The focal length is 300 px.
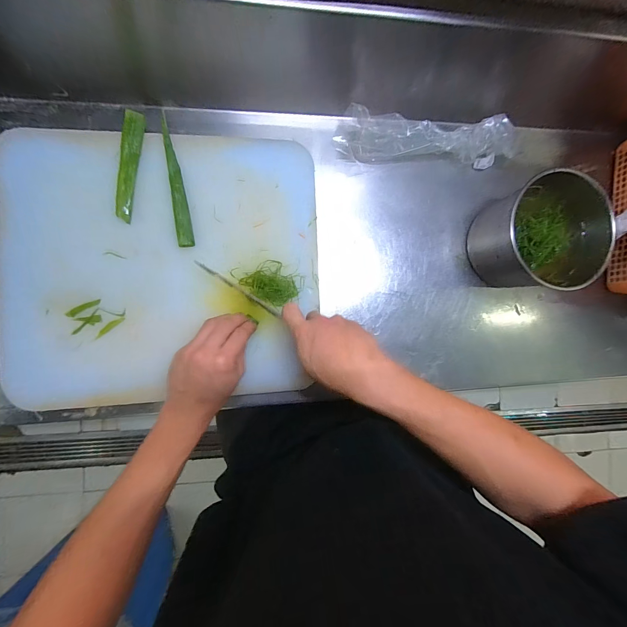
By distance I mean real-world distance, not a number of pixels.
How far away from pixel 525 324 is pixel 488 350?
76 millimetres

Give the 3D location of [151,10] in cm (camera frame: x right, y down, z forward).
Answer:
(-20.2, -37.8, 37.9)

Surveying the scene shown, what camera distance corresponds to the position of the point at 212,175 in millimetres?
399

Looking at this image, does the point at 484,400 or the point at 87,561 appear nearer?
the point at 87,561

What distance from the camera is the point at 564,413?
4.699 feet

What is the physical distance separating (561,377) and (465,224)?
31.8 centimetres

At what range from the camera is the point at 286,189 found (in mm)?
414

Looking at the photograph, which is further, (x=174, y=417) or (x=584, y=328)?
(x=584, y=328)

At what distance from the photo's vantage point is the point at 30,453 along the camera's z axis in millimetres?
1243

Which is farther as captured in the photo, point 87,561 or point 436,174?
point 436,174

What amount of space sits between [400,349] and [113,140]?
48.0cm

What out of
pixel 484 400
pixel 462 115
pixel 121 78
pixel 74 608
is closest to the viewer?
pixel 74 608

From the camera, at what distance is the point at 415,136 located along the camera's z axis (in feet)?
1.44

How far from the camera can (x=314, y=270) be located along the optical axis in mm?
422

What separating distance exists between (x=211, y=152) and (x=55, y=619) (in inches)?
18.81

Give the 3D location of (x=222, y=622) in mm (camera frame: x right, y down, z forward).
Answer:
(-96, 325, 320)

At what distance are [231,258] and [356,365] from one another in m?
0.22

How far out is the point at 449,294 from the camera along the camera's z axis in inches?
19.03

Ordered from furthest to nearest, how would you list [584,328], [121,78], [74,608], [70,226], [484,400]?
[484,400]
[584,328]
[121,78]
[70,226]
[74,608]

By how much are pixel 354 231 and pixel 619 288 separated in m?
0.45

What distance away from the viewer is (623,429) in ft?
4.63

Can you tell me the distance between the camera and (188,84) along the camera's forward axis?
0.44 metres

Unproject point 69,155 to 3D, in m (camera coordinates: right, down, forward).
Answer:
(-0.292, -0.189, 0.363)
